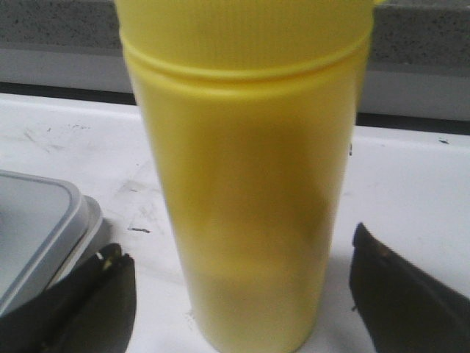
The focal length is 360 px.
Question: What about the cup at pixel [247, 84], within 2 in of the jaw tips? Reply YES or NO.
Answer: NO

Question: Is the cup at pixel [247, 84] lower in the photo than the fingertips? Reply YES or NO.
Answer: NO

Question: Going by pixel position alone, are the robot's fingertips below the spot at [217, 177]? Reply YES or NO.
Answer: YES

